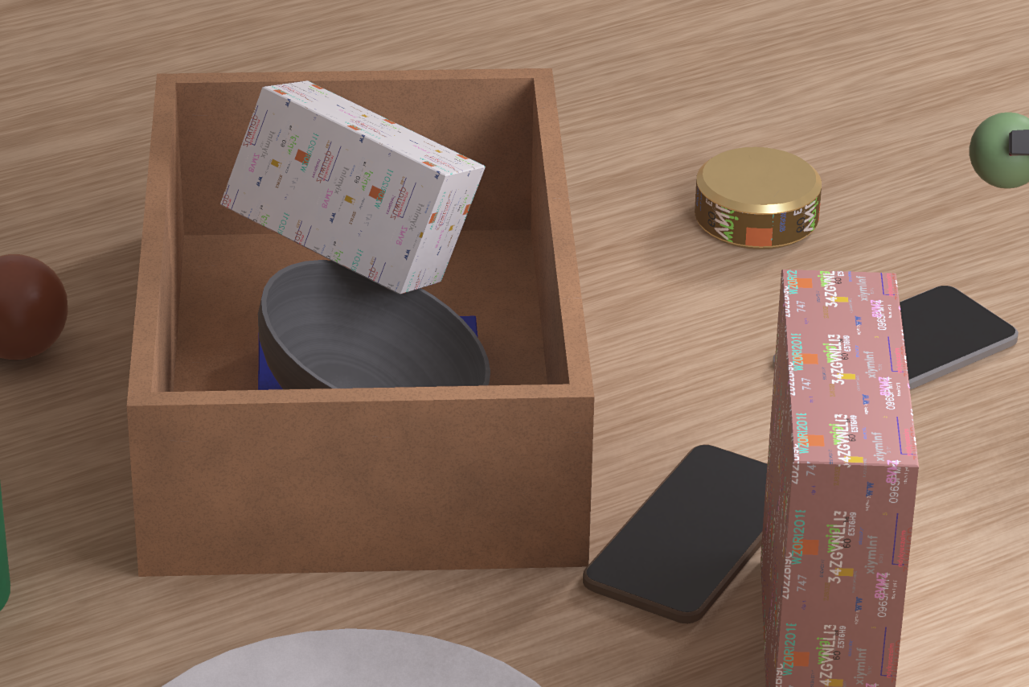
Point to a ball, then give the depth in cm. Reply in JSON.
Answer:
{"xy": [29, 306], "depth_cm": 192.0}

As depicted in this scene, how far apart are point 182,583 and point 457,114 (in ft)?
1.39

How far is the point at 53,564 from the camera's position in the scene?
178.7 centimetres

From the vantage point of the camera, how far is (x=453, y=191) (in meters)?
1.87

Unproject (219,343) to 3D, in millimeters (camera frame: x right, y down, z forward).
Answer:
(-188, 0, 1973)

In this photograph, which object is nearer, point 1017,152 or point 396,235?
point 1017,152

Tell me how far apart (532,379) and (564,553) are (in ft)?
0.62

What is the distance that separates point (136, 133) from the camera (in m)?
2.20

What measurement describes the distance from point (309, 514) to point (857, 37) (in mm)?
761

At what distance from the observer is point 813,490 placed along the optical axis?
154.6 cm

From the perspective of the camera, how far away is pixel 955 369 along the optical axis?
6.435 feet

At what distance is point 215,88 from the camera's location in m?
2.02

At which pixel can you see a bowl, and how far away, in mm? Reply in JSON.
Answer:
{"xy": [362, 334], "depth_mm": 1902}

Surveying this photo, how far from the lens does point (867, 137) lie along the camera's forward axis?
220.8 centimetres

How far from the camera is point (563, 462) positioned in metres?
1.75

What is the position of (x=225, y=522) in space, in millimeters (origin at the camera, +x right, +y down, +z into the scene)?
(-165, 102, 1760)

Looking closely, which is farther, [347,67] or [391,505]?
[347,67]

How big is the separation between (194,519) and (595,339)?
0.34 metres

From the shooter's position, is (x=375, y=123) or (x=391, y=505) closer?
(x=391, y=505)
